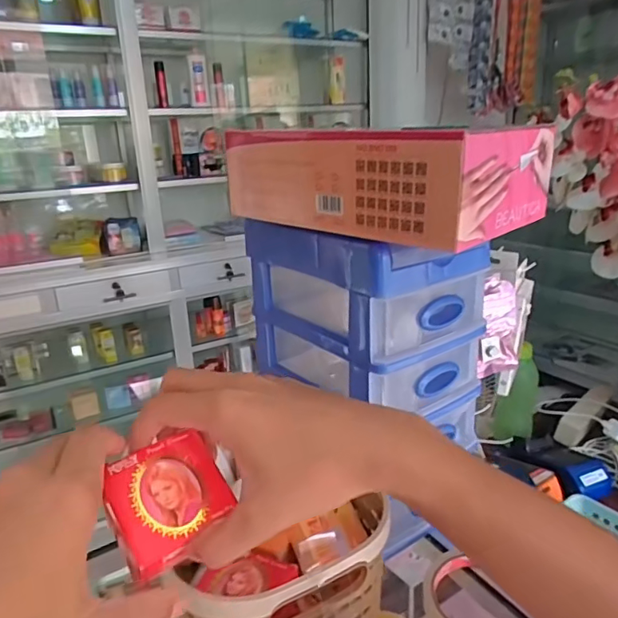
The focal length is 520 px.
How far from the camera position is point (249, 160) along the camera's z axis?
15.52 inches

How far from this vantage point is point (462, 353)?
43.9 centimetres

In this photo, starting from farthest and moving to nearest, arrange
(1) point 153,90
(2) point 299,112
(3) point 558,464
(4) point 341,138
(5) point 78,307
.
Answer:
1. (2) point 299,112
2. (1) point 153,90
3. (5) point 78,307
4. (3) point 558,464
5. (4) point 341,138

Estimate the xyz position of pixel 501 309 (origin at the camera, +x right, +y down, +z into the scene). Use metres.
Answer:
(0.197, 0.000, 0.537)

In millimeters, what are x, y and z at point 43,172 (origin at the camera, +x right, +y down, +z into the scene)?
(-812, -416, 1598)

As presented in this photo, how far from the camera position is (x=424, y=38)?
2122 mm

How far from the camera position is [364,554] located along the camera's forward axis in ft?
1.067

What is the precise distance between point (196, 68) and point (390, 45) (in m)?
0.828

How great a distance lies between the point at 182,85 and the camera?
5.736ft

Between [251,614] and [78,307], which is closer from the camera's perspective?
[251,614]

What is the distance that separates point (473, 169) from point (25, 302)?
4.901 ft

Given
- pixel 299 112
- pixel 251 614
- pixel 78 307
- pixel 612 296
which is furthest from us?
pixel 612 296

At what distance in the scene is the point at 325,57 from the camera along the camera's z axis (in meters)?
1.975

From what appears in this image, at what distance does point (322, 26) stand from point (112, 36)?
0.797 meters

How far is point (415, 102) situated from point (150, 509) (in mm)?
2256

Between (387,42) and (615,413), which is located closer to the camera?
(615,413)

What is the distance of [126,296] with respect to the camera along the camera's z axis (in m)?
1.583

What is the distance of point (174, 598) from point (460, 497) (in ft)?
0.458

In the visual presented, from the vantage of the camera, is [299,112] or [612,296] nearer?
[299,112]

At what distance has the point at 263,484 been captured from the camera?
0.243 m

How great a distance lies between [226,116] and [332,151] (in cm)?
163.4

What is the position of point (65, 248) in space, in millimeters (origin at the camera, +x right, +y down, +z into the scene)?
(-789, -195, 1690)

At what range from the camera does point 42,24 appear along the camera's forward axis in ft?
5.019
